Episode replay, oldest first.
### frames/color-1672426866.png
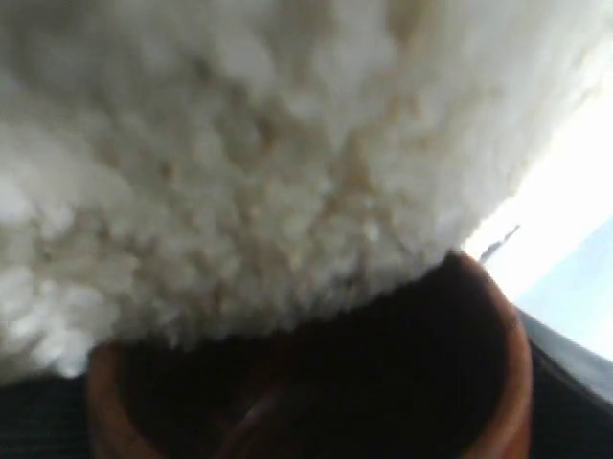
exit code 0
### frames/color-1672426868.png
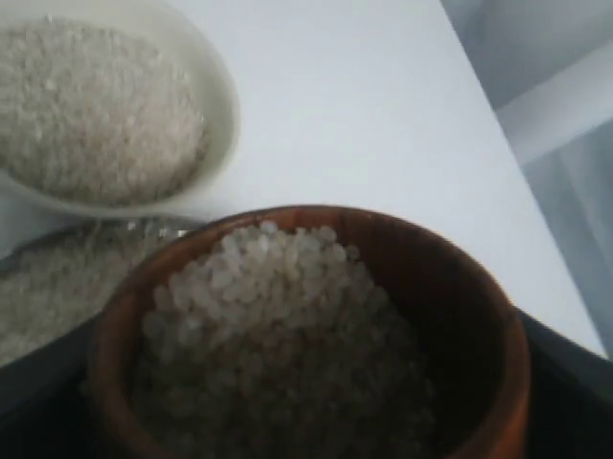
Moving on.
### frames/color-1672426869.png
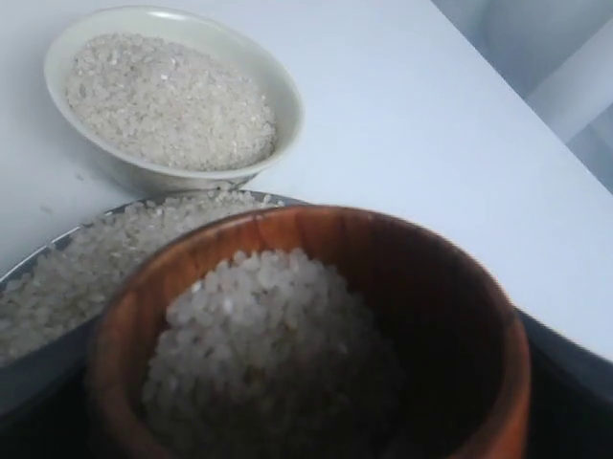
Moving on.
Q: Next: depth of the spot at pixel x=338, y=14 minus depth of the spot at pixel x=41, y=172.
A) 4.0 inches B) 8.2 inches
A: B
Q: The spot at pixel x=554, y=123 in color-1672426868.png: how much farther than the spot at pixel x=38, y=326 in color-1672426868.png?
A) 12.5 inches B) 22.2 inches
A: A
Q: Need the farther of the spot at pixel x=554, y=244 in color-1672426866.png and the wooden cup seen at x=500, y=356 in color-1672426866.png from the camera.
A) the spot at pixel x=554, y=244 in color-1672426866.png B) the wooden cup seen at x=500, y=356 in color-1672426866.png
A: A
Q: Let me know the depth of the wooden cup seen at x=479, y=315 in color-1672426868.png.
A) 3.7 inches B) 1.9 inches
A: A
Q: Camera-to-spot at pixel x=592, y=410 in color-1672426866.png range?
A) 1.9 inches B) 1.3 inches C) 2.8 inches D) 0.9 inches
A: C
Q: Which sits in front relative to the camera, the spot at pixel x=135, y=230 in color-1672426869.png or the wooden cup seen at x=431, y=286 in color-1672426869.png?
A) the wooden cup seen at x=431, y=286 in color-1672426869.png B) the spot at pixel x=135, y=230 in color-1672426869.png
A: A
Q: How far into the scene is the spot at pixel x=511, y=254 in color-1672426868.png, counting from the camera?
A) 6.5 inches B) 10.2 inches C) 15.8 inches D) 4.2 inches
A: C
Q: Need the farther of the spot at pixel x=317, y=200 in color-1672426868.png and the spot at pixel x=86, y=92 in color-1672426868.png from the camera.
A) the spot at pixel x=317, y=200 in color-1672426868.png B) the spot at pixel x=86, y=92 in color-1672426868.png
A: A
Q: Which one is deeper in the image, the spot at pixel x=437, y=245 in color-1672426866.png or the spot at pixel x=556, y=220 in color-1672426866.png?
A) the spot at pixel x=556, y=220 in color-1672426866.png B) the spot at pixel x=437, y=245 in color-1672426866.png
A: A
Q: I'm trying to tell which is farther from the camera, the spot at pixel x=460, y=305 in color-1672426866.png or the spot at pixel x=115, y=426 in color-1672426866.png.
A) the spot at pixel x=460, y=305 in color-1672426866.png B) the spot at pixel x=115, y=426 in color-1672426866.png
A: A
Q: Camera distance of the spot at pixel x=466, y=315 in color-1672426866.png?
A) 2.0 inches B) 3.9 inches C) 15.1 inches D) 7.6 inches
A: B
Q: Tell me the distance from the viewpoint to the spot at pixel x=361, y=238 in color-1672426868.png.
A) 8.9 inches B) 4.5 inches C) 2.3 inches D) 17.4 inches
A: B
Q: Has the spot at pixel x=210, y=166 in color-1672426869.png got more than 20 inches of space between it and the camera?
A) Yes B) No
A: B
